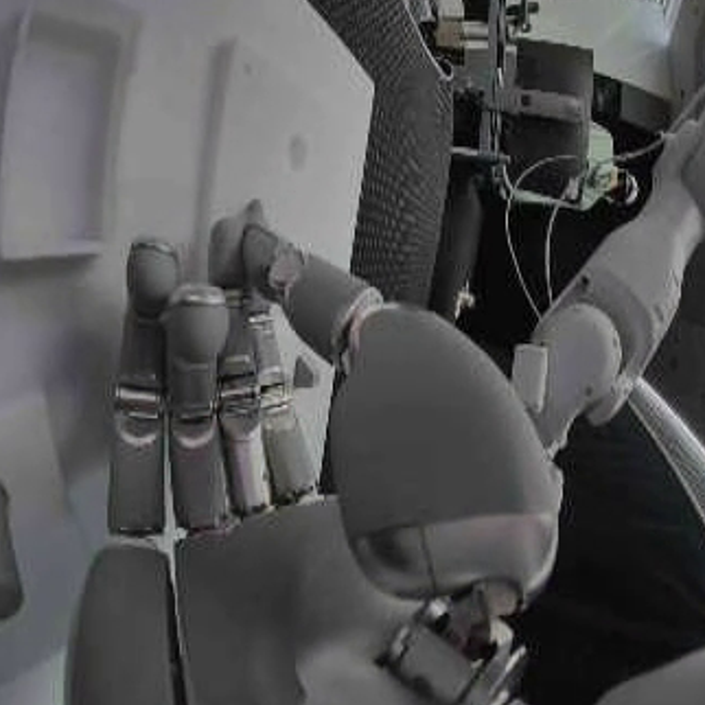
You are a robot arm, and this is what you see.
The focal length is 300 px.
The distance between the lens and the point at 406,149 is 0.331 m.
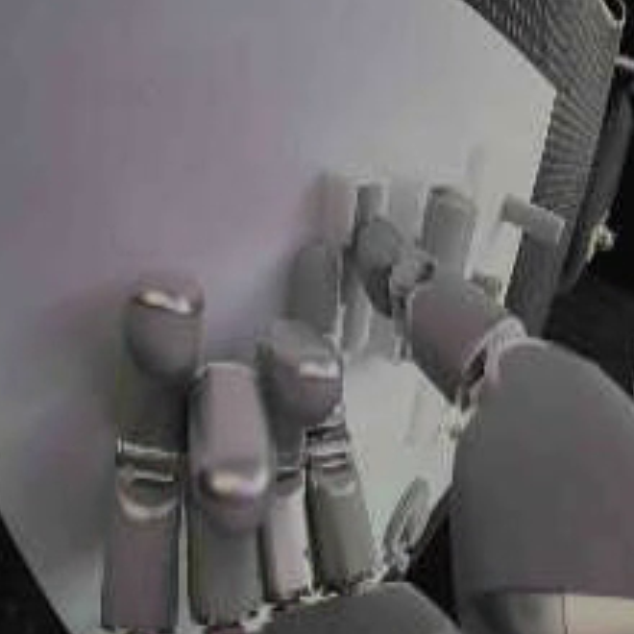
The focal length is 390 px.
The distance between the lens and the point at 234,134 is 0.096 m.
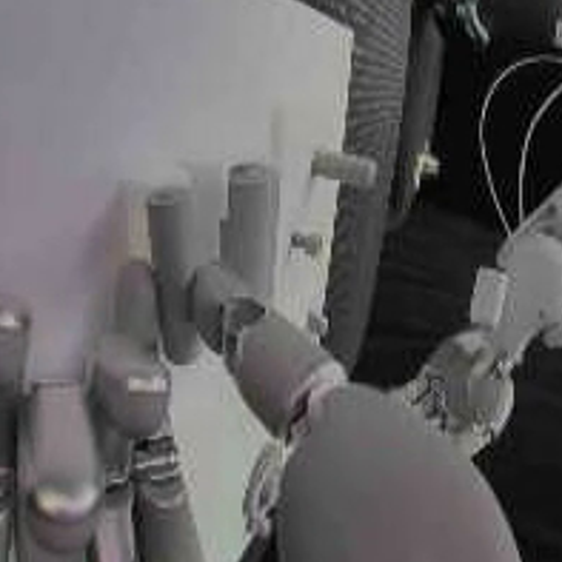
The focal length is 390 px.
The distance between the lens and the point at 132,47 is 0.113 m.
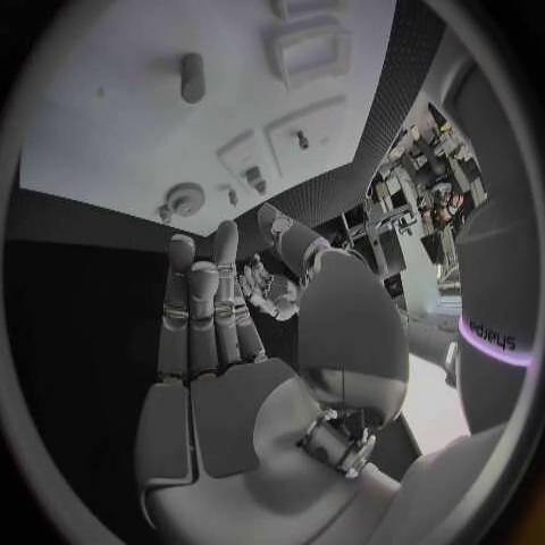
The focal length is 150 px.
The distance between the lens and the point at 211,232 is 0.366 m.
